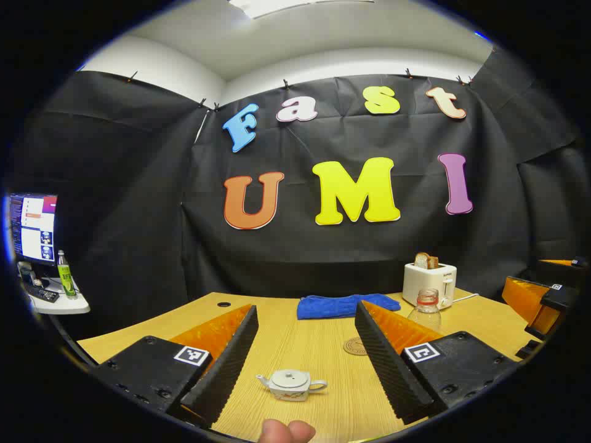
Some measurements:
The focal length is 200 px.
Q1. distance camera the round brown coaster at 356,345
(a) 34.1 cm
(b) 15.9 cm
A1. a

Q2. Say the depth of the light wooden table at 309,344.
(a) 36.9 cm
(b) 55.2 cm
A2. a

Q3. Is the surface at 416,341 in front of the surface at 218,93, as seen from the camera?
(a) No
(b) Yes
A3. b

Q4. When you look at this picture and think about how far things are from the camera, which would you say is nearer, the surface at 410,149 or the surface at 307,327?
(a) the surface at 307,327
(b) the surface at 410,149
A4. a

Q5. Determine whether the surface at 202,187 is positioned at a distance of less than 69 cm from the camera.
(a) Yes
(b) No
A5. b

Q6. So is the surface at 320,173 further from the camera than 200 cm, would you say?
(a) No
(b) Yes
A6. a

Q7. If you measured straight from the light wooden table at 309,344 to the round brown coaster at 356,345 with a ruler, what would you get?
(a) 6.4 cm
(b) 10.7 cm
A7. b

